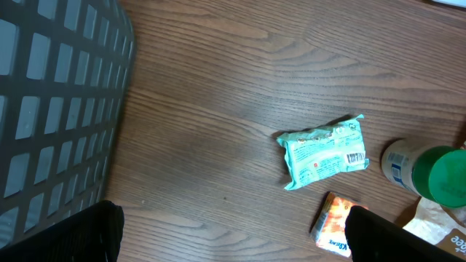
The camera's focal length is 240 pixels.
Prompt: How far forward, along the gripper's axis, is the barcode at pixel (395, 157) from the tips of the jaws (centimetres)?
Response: Approx. 19.1 cm

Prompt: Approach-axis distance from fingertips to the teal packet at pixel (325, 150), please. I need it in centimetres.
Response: Approx. 19.8 cm

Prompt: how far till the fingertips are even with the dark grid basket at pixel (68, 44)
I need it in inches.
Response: Approx. 3.9 in

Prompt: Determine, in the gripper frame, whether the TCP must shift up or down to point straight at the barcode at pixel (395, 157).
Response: Down

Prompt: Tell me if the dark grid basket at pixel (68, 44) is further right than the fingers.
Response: No

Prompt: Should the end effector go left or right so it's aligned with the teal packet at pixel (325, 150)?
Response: Right

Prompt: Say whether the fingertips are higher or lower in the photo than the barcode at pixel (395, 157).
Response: Lower

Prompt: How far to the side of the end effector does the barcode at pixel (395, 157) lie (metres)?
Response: Right by 0.212 m

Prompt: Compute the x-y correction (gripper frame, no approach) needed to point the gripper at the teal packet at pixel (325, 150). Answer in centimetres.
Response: Right by 12.1 cm, down by 8.7 cm

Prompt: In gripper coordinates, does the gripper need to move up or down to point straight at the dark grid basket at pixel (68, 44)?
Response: Up

